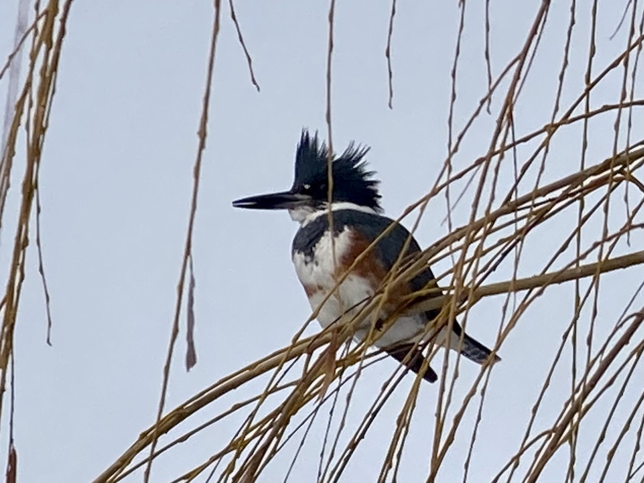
How much distance separates the camera from the bird perched on branch?
Answer:
Approximately 5.0 feet.
Jaw opening for the bird perched on branch?
Answer:
Approximately 0.3 feet.
